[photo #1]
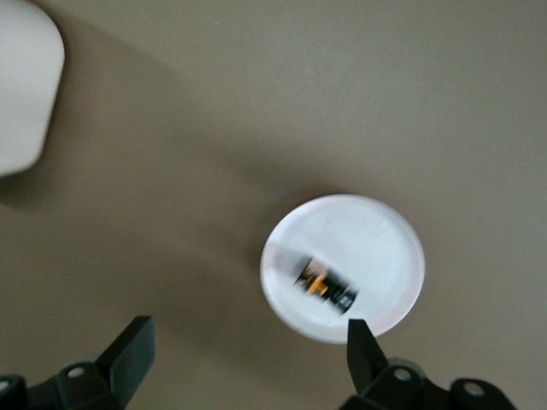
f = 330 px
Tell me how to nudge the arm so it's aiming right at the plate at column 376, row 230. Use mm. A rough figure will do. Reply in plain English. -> Shift 130 mm right and 6 mm up.
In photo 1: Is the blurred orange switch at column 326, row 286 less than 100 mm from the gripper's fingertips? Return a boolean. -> false
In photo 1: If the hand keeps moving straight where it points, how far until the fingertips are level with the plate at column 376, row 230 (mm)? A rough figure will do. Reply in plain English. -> The plate at column 376, row 230 is 220 mm ahead.
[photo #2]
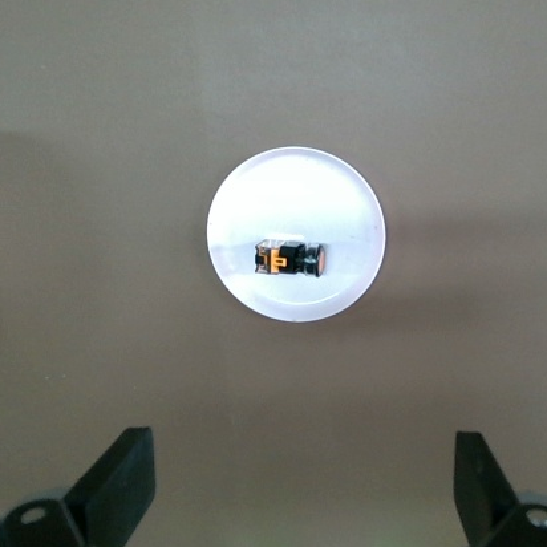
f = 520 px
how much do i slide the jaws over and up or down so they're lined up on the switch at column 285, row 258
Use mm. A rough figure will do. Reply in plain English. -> I'd say 43 mm left and 17 mm up.
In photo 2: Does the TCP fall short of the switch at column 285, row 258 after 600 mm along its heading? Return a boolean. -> false
